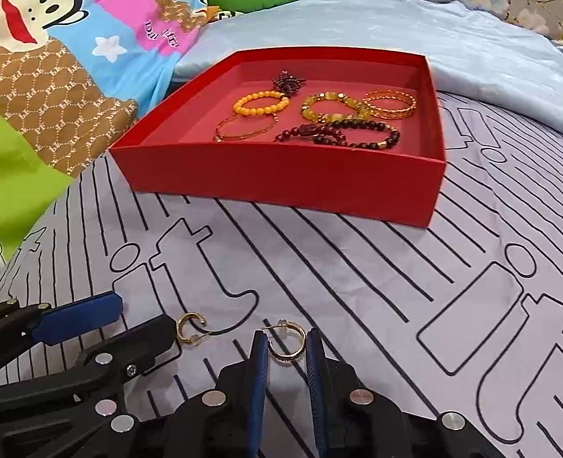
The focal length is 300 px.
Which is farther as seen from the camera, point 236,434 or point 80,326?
point 80,326

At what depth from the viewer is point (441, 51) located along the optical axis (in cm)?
33.8

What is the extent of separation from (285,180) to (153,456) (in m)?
0.156

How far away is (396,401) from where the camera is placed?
0.110 metres

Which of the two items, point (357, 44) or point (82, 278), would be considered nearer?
point (82, 278)

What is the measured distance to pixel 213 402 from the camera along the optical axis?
2.75 inches

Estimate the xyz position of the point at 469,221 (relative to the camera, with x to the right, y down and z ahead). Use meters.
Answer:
(0.123, -0.009, 0.170)

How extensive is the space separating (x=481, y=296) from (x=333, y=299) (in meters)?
0.084

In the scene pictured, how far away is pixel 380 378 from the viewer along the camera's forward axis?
11.8 cm

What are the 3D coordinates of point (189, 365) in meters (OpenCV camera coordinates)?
(-0.048, 0.068, 0.137)

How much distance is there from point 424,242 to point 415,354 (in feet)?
0.227

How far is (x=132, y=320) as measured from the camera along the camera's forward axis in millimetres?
159

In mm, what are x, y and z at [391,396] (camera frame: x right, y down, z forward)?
(49, 73, 112)

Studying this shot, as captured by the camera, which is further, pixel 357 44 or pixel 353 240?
pixel 357 44

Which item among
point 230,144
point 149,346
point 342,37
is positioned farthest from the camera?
point 342,37

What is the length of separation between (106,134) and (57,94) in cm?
11.7

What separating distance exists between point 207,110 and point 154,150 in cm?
15.4

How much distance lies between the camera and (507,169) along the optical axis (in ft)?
0.655

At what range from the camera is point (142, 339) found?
0.372 feet

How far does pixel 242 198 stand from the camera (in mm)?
206

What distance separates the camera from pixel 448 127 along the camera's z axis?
0.820 feet

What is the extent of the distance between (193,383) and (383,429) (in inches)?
4.10

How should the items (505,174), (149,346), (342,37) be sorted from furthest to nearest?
(342,37) → (505,174) → (149,346)
